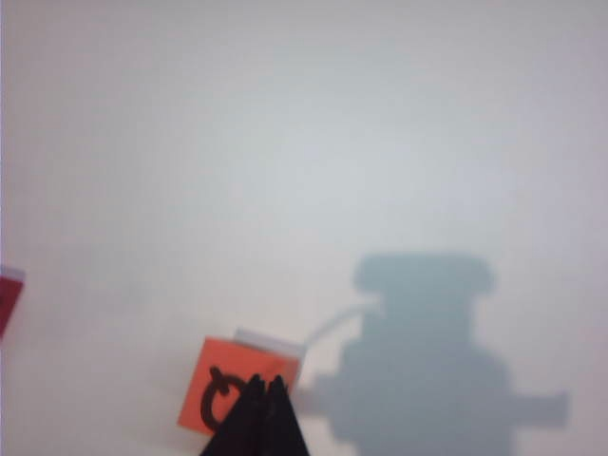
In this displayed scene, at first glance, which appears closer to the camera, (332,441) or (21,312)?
(332,441)

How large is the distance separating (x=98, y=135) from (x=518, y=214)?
34.3 centimetres

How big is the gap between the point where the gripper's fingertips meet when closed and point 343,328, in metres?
0.21

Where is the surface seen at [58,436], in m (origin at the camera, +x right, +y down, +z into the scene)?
(-0.175, 0.146, 0.301)

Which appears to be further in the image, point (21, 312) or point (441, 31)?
point (441, 31)

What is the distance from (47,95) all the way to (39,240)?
13.9cm

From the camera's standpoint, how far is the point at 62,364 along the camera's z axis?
31.6 cm

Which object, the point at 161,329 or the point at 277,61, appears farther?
the point at 277,61

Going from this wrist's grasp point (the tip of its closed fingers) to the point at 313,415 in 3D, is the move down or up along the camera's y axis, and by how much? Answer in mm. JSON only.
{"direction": "down", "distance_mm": 87}

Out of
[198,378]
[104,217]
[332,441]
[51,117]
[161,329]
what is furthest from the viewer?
[51,117]

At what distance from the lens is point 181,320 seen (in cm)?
31.5

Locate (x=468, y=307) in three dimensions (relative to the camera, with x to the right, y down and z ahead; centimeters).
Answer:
(10.8, 5.5, 29.4)

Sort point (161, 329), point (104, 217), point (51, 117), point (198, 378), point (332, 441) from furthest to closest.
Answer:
point (51, 117)
point (104, 217)
point (161, 329)
point (332, 441)
point (198, 378)

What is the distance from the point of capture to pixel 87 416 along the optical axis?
0.30 m

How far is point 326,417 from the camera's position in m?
0.28

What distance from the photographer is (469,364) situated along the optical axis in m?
0.28

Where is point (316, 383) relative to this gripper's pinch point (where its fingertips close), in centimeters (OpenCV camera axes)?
(1.4, 6.8, 19.5)

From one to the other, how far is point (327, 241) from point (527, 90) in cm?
19.7

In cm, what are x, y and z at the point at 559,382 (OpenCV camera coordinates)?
(15.8, 9.9, 27.5)

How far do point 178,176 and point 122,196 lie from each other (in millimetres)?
48

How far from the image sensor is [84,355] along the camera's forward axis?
316 mm

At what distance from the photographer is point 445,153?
1.087 ft

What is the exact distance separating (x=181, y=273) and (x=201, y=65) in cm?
18.7

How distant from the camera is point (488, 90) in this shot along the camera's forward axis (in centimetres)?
34.4

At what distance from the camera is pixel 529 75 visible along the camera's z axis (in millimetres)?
344

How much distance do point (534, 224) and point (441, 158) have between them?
8.1cm

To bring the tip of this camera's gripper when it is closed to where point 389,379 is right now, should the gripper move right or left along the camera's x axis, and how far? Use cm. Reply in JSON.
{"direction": "right", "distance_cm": 6.2}
